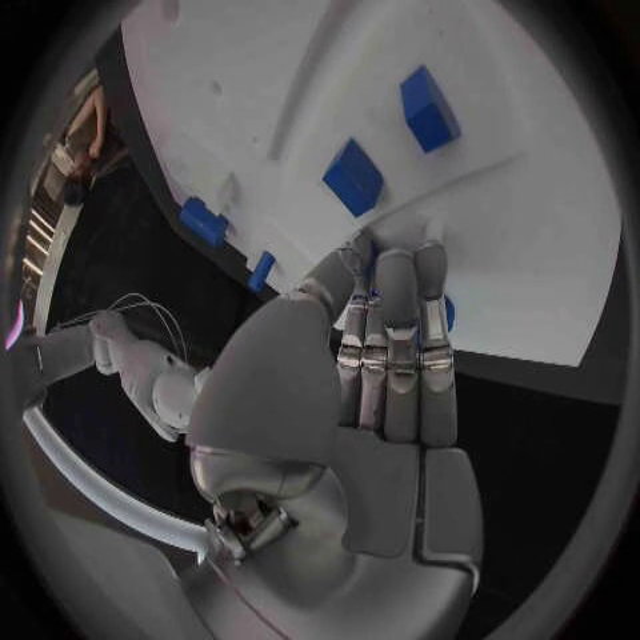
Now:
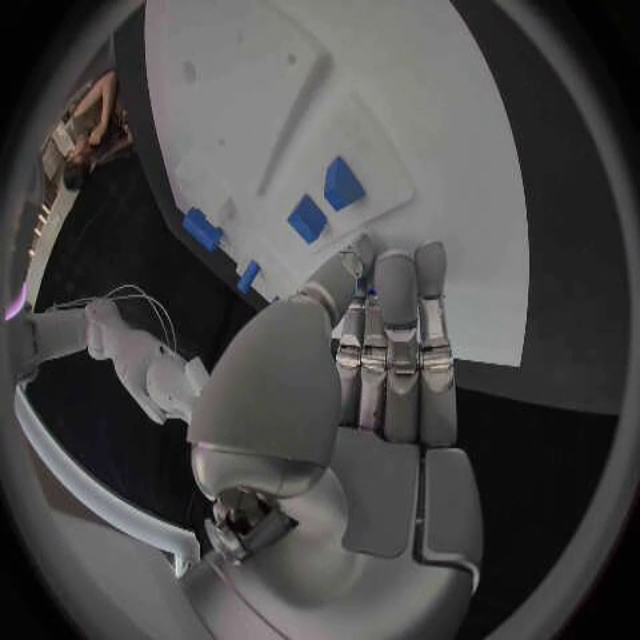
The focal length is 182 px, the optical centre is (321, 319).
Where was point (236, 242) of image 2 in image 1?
[244, 231]
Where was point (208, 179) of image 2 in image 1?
[204, 153]
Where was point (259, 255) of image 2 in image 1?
[272, 244]
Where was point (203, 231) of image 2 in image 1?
[203, 223]
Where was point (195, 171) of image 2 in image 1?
[187, 146]
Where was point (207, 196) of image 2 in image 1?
[204, 177]
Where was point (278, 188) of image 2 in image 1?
[301, 143]
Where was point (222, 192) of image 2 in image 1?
[222, 168]
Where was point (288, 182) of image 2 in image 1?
[319, 129]
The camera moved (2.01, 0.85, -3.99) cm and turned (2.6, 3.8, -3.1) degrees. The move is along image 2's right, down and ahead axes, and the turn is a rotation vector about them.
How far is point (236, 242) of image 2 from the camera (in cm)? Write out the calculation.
Match in image 1: (244, 231)
Lens distortion: too large to triangulate
Estimated depth ≈ 24.1 cm
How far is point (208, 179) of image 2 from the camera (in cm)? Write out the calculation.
Match in image 1: (204, 153)
Lens distortion: too large to triangulate
Estimated depth ≈ 13.9 cm
